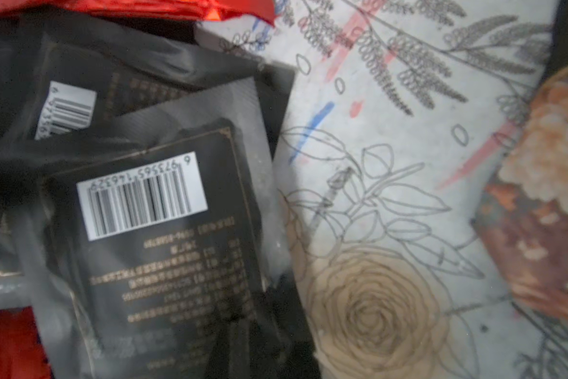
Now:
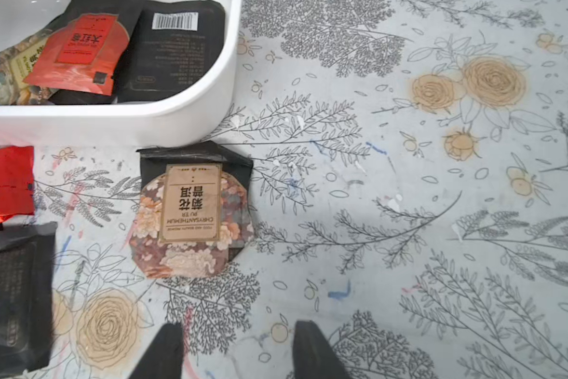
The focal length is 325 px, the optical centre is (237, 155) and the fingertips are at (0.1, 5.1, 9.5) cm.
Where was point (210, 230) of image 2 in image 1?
out of view
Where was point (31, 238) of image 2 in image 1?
[247, 75]
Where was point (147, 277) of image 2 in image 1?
[499, 283]
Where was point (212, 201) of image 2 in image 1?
out of view
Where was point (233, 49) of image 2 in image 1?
out of view
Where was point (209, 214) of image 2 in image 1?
out of view
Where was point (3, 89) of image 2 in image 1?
out of view
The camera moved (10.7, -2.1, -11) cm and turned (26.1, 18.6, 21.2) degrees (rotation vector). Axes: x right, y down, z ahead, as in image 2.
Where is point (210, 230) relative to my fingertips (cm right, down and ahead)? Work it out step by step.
In image 1: out of view, so can't triangulate
Depth by eye ≈ 19.5 cm
Right of the camera ≈ -1.6 cm
Down from the camera ≈ 4.2 cm
From the fingertips = (right, down, depth) - fingertips = (-1.6, 4.2, 19.5) - (0.1, 5.1, 9.5) = (-1.7, -0.9, 10.0) cm
Is that point where the fingertips would close? no
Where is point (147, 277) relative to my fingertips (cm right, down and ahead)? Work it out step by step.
In image 1: (499, 283)
Lens distortion: small
Without the rotation = (499, 283) rotated by (-26.1, -18.6, -21.2) degrees = (447, 344)
Shift in x = 447 - 147 = 300 px
Pixels from centre = 447 - 237 = 210 px
Depth = (focal length · move right - pixels from centre · move ahead) / shift = (325 · 10.7 - 210 · (-11)) / 300 = (3477.5 - (-2310)) / 300 = 5787.5 / 300 = 19.3 cm
Right of the camera ≈ -5.4 cm
Down from the camera ≈ 6.8 cm
From the fingertips = (right, down, depth) - fingertips = (-5.4, 6.8, 19.3) - (0.1, 5.1, 9.5) = (-5.5, 1.7, 9.8) cm
Is that point where the fingertips would close? no
